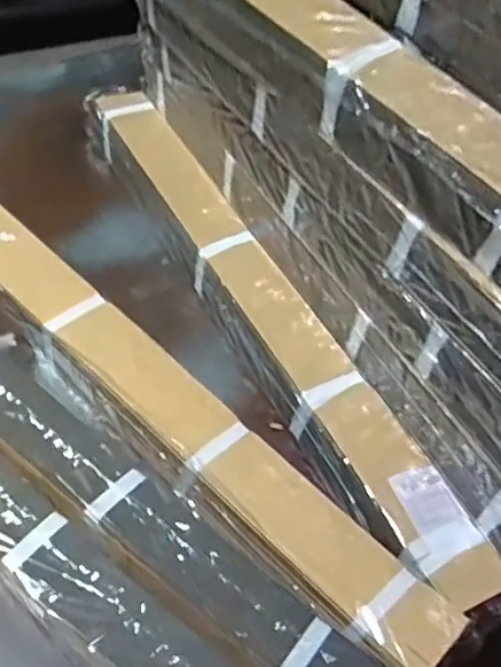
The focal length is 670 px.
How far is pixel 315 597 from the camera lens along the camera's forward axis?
710 mm

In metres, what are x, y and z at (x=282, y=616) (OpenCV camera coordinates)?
(0.034, 0.288, 0.658)

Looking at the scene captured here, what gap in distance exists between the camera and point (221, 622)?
64.1 cm

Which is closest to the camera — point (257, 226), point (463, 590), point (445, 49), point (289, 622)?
point (289, 622)

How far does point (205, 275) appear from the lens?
39.50 inches

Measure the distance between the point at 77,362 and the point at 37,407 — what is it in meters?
0.103

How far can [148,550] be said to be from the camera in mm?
675

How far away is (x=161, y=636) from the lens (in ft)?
2.019

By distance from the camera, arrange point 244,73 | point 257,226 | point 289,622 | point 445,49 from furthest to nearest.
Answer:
point 257,226 > point 244,73 > point 445,49 > point 289,622

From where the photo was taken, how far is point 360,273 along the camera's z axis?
860 mm

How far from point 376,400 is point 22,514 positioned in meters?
0.473

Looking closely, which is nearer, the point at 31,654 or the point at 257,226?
the point at 31,654

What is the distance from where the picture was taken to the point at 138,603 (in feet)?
2.126

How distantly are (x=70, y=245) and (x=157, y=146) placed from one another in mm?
221

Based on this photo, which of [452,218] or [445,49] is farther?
[445,49]

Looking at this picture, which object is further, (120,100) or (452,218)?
(120,100)

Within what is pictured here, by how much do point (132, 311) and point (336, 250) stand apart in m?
0.340

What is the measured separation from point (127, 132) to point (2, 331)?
0.427 m

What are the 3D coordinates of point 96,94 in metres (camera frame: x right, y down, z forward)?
(-0.281, -0.429, 1.243)

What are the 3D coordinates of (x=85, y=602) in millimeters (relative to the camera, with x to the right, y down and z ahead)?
(-164, 268, 627)

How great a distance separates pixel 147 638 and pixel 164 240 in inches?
26.89

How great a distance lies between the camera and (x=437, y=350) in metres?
0.777

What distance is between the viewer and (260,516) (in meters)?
0.742
